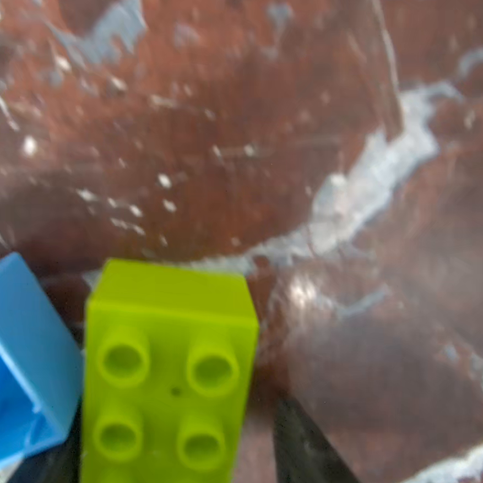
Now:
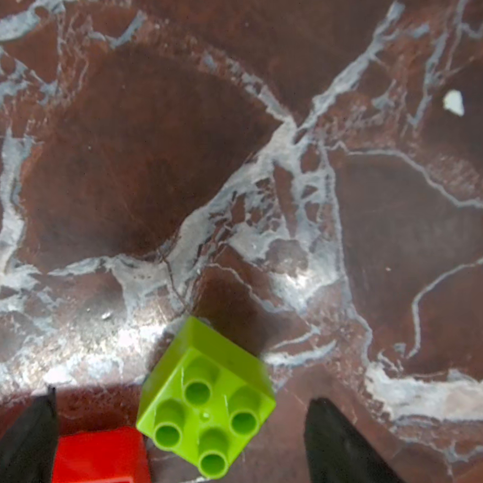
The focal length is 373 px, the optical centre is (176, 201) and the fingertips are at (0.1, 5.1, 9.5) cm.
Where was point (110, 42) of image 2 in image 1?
[338, 309]
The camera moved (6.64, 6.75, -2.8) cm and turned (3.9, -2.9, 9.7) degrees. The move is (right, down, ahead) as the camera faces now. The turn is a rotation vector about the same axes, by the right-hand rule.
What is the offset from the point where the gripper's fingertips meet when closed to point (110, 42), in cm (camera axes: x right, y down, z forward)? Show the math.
Match in image 1: (338, 309)
Lens distortion: small
Corrected for the turn = (338, 309) rotated by (-3.9, 2.9, -9.7) degrees = (383, 308)
Parallax in x = 383 − 110 = 273 px
Pixels from centre = 383 − 176 = 207 px
Depth = (focal length × move right − pixels from centre × move ahead) ÷ parallax = (373 × 6.64 − 207 × (-2.8)) ÷ 273 = (2476.72 − (-579.6)) ÷ 273 = 3056.32 ÷ 273 = 11.2 cm
Right of the camera ≈ -2.0 cm
Down from the camera ≈ -4.5 cm
From the fingertips = (right, down, depth) − fingertips = (-2.0, -4.5, 11.2) − (0.1, 5.1, 9.5) = (-2.1, -9.6, 1.7) cm
Between the fingers? no
